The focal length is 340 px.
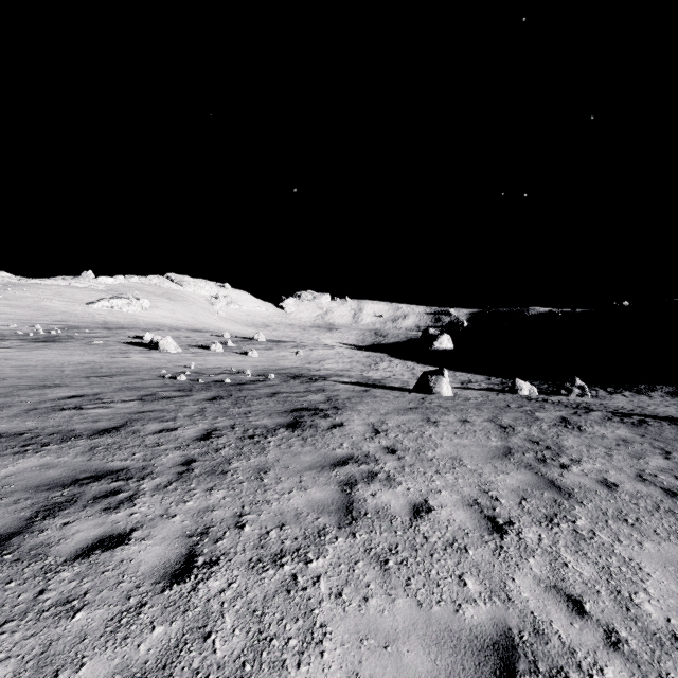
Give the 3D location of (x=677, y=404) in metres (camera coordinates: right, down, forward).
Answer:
(16.60, 3.20, 16.62)

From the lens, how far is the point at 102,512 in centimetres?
446

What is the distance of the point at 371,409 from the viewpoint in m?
11.3

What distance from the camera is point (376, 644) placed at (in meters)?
2.92

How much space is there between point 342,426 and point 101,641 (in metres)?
6.60

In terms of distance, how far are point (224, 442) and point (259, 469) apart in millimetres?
1616

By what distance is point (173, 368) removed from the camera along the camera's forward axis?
62.1 ft

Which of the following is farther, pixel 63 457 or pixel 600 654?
pixel 63 457

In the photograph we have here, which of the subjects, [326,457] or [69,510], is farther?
[326,457]

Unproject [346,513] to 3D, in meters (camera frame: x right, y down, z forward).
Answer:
(0.11, 2.51, 4.88)

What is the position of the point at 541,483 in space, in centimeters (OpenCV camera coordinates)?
(383, 273, 640)

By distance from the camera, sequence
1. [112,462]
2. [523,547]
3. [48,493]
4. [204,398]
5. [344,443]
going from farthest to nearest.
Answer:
[204,398] → [344,443] → [112,462] → [48,493] → [523,547]

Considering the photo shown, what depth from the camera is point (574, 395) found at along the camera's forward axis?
18750 mm

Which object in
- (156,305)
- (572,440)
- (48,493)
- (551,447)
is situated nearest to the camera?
(48,493)

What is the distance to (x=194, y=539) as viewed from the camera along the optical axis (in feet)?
13.2

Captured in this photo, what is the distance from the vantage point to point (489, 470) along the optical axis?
6.83 m

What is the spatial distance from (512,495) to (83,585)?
6058 millimetres

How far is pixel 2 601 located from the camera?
119 inches

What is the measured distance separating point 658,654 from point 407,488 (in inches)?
127

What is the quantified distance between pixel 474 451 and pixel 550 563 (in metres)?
3.71

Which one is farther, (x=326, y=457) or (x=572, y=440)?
(x=572, y=440)

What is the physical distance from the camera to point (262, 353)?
110 ft

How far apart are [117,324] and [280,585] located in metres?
51.6
